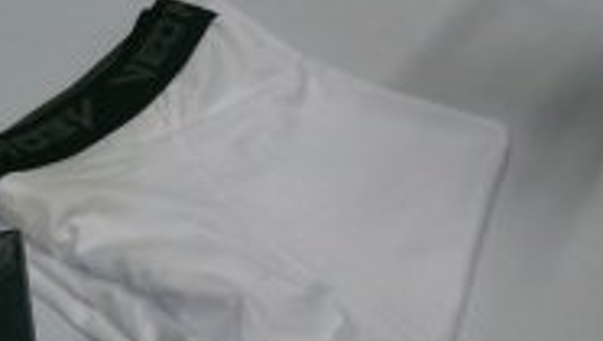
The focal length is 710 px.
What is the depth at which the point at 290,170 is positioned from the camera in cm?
34.6

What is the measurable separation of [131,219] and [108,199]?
1.4cm

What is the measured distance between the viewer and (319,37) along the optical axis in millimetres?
451

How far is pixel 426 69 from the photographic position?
437 millimetres

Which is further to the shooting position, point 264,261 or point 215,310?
point 264,261

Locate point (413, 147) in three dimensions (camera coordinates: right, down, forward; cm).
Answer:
(5.9, -1.2, 37.2)

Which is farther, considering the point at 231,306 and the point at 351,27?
the point at 351,27

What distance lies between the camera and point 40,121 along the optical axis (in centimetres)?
34.4

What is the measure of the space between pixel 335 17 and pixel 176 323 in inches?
10.39

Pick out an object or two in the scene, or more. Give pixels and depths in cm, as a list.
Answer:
- briefs (277, 241): 30.9 cm

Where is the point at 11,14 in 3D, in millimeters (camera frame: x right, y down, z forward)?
(-175, -94, 434)

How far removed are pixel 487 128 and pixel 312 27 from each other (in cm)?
13.9

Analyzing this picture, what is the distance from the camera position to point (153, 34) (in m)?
0.388

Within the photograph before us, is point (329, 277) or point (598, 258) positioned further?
point (598, 258)

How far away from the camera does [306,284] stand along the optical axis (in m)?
0.292

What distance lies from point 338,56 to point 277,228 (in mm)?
159

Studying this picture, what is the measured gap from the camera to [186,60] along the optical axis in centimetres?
37.9

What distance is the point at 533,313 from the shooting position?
1.006 feet
